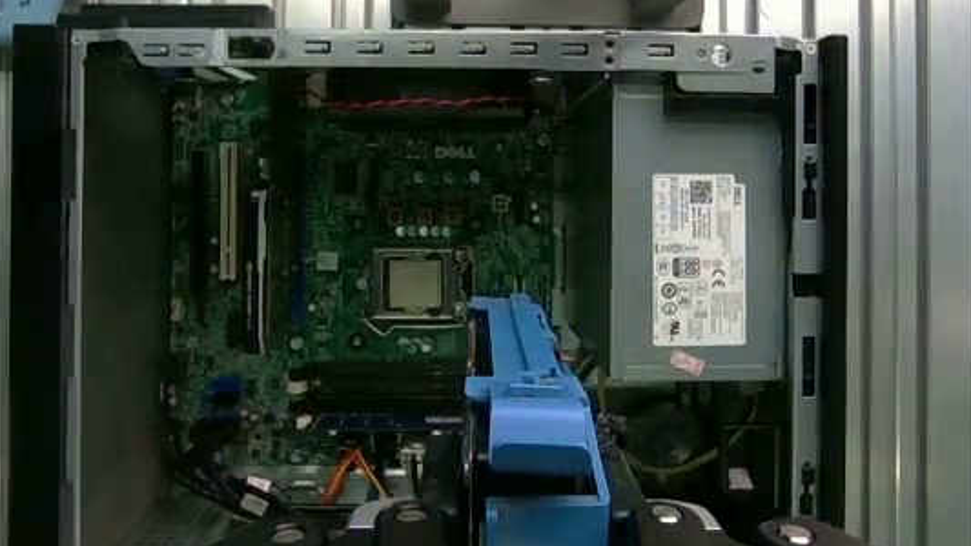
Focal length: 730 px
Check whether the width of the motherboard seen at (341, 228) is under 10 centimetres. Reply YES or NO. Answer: NO.
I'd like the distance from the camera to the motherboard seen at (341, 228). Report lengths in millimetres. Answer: Approx. 461 millimetres.
